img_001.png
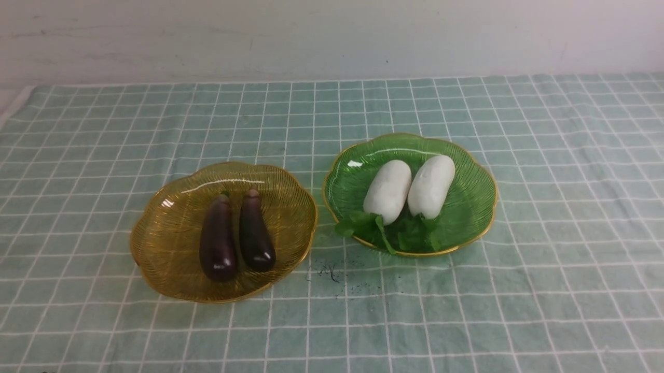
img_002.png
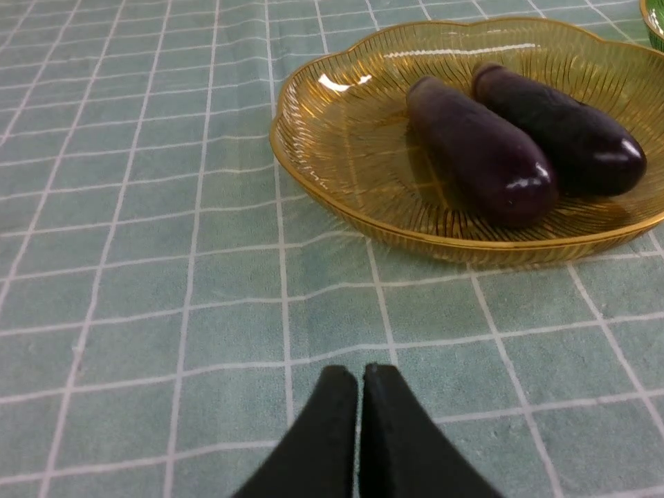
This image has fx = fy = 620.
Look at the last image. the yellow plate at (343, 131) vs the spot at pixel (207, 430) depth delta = 15.8 cm
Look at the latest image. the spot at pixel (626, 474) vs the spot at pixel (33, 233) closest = the spot at pixel (626, 474)
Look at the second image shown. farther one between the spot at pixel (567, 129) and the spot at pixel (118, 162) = the spot at pixel (118, 162)
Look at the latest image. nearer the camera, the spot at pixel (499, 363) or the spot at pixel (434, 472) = the spot at pixel (434, 472)
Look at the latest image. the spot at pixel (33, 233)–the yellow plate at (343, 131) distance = 19.7 cm
